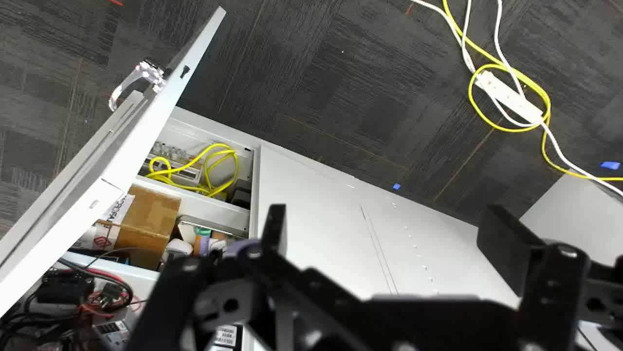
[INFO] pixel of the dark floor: column 311, row 73
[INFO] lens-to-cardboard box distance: 0.92m
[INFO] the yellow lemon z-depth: Not in frame
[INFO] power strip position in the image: column 508, row 98
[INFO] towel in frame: Nope
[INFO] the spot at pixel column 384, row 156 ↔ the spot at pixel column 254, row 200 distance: 0.75m
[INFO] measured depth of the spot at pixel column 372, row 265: 1.12m
